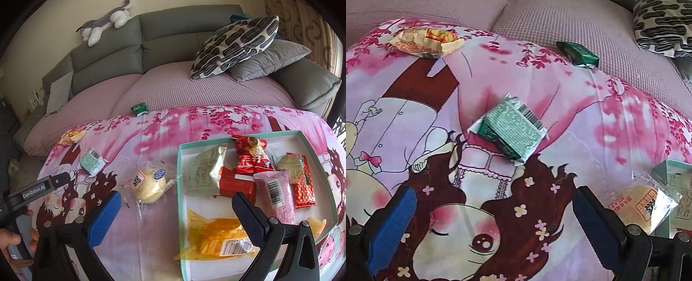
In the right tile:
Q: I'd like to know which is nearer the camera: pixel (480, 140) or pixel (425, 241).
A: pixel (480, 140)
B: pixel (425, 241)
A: B: pixel (425, 241)
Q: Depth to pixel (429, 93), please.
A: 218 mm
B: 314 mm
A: A: 218 mm
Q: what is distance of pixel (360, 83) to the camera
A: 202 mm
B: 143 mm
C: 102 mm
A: A: 202 mm
